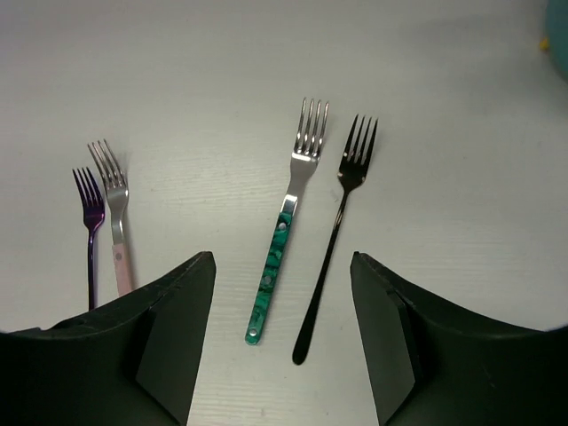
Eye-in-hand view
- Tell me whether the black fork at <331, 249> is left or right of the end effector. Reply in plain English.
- My answer: right.
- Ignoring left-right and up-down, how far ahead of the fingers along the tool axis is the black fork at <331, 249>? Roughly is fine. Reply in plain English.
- 86 mm in the pointing direction.
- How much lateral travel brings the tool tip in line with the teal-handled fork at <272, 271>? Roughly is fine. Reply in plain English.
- Close to 7 mm left.
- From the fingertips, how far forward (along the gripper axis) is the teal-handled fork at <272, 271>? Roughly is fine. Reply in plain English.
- 73 mm or so.
